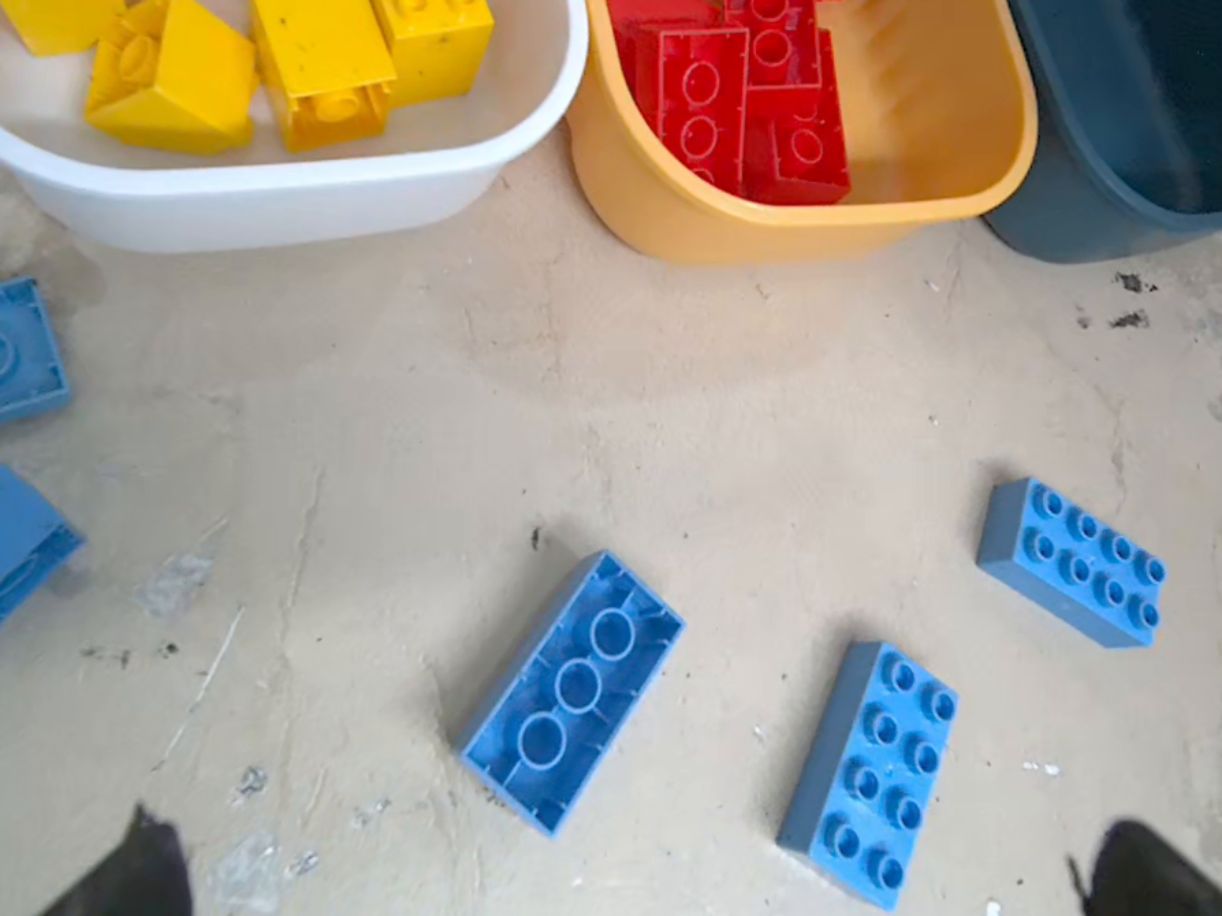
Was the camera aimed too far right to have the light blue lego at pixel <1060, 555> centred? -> no
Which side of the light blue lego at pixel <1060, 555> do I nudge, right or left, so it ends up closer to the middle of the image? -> right
